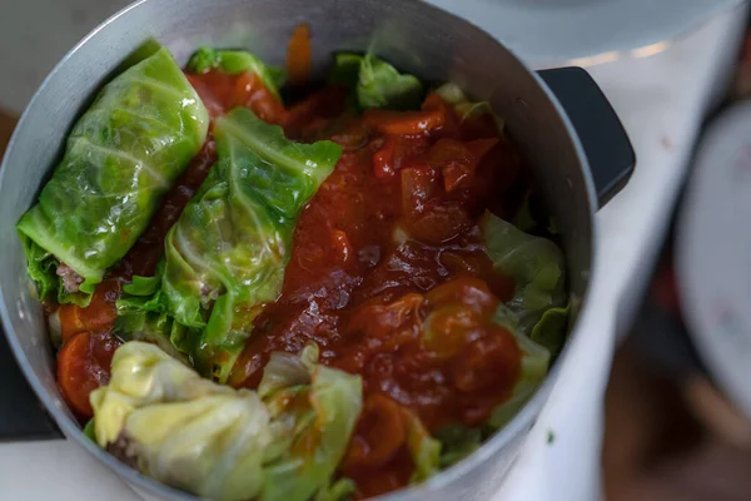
Find the real distance, not the image one, between the black plastic handle located at (595, 128) and the stuffed cabbage roll located at (238, 233). Roughly is fine. Answer: ~14 centimeters
The black plastic handle located at (595, 128) is how far from the camera? Roughly is fine. Answer: ~44 centimeters
